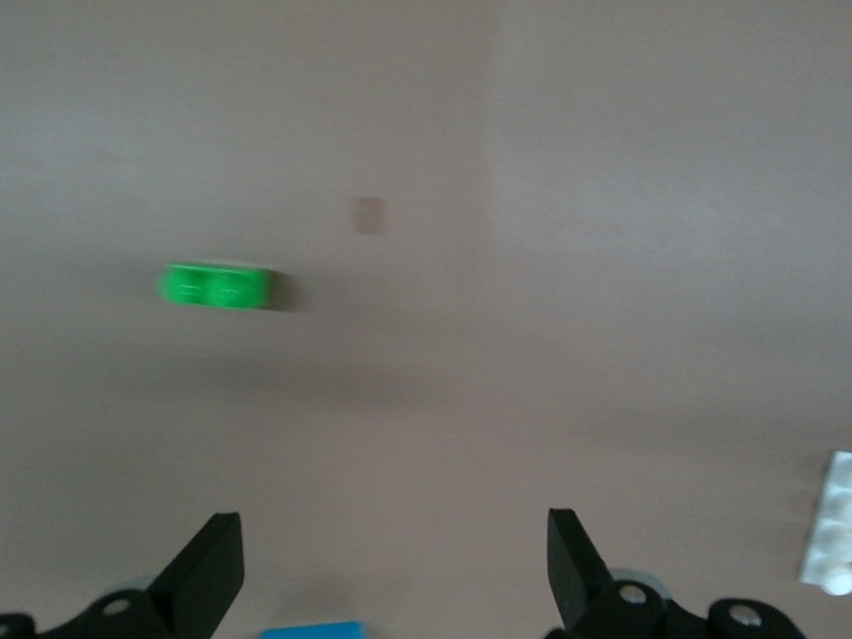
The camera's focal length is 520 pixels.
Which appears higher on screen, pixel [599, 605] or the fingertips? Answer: The fingertips
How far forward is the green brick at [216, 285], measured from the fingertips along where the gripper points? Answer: Approximately 9.0 in
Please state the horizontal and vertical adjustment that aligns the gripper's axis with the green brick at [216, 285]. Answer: 5.9 in left and 2.8 in up
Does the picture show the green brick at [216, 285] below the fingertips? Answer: No
